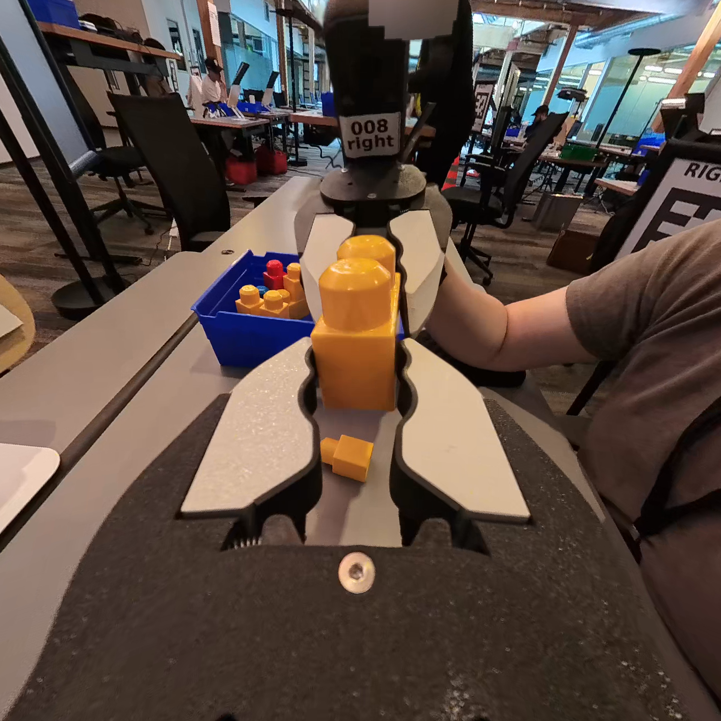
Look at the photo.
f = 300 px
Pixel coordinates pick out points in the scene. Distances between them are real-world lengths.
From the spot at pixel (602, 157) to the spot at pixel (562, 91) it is 4.1 feet.
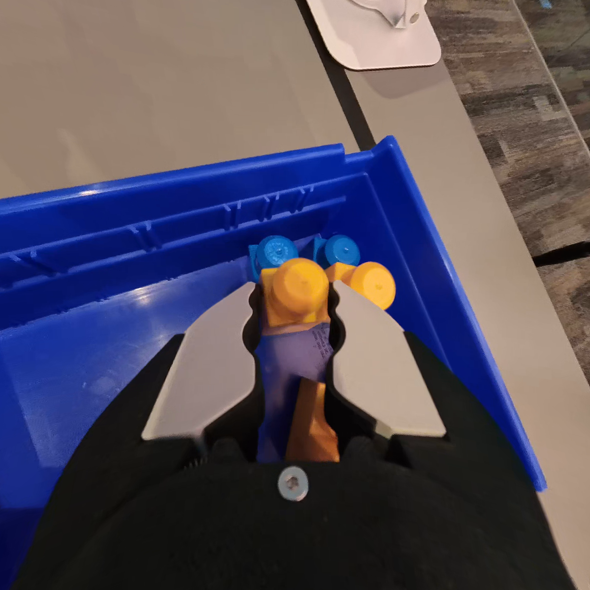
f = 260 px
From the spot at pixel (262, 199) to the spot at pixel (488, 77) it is 7.4 feet.
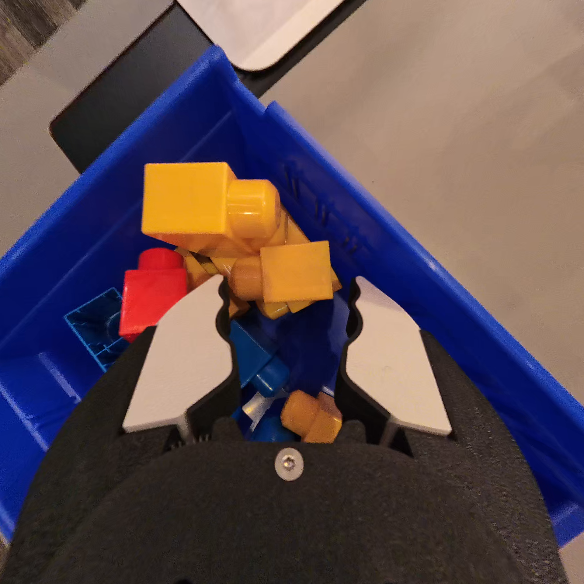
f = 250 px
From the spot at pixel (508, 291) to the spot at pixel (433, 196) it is 0.3 feet.
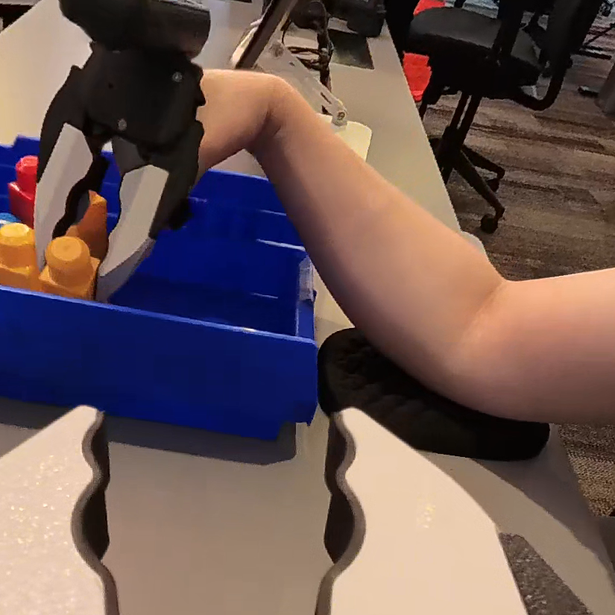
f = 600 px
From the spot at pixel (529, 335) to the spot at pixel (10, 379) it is 1.2 feet.
